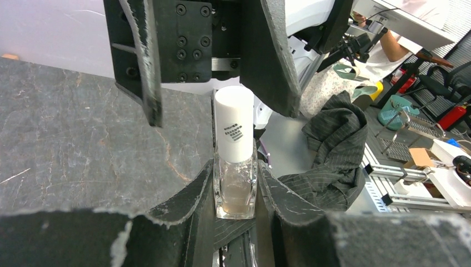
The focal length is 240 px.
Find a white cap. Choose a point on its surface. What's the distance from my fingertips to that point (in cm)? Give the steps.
Where the fingertips would meet: at (236, 164), depth ≈ 14.9 cm
White cap: at (233, 97), depth ≈ 9.3 cm
Forward = object depth - fingertip depth = 9.3 - 14.9 = -5.6 cm
Right of the fingertips ≈ 0.0 cm
Down from the fingertips ≈ -3.3 cm
Straight-line distance = √(forward² + right² + down²) = √((-5.6)² + 0.0² + (-3.3)²) = 6.5 cm
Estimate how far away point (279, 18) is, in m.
0.12
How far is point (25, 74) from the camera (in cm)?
61.8
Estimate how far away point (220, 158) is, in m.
0.11
